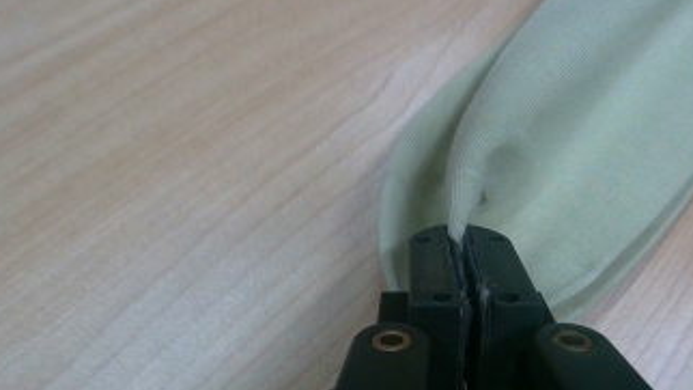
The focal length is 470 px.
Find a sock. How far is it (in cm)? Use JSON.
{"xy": [620, 113], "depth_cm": 13.5}
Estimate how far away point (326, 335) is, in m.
0.13
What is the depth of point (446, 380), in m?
0.08
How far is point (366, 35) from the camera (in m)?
0.16
